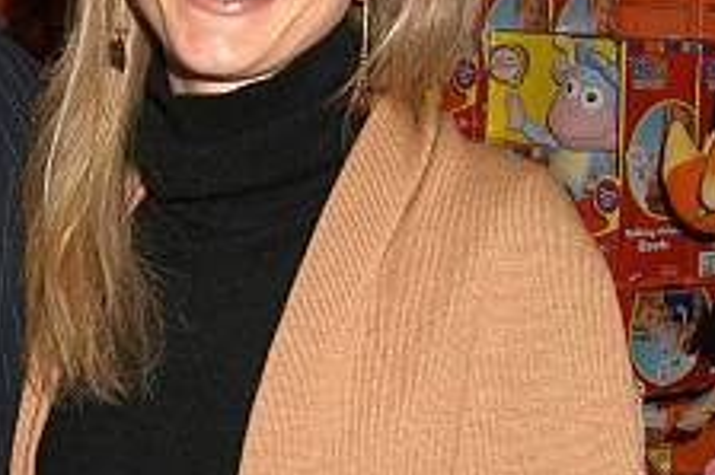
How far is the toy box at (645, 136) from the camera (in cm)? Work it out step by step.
Edge pixels: (662, 42), (651, 283)
Actual span ≈ 28.8 cm
Apparent span = √((662 - 651)² + (283 - 42)²) = 241 px
Focal length ≈ 1970 px
Depth = focal length × actual span / apparent span = 1970 × 28.8 / 241 = 235.4 cm
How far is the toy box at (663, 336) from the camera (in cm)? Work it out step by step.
Edge pixels: (666, 287), (666, 395)
Actual span ≈ 12.8 cm
Apparent span = 395 - 287 = 108 px
Depth = focal length × actual span / apparent span = 1970 × 12.8 / 108 = 233.5 cm
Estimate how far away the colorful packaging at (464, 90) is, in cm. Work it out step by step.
Edge pixels: (477, 53), (474, 138)
Actual span ≈ 10.0 cm
Apparent span = √((477 - 474)² + (138 - 53)²) = 85 px
Depth = focal length × actual span / apparent span = 1970 × 10.0 / 85 = 231.8 cm
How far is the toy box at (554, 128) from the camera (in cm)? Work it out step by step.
Edge pixels: (600, 38), (600, 241)
Actual span ≈ 24.1 cm
Apparent span = 241 - 38 = 203 px
Depth = focal length × actual span / apparent span = 1970 × 24.1 / 203 = 233.9 cm
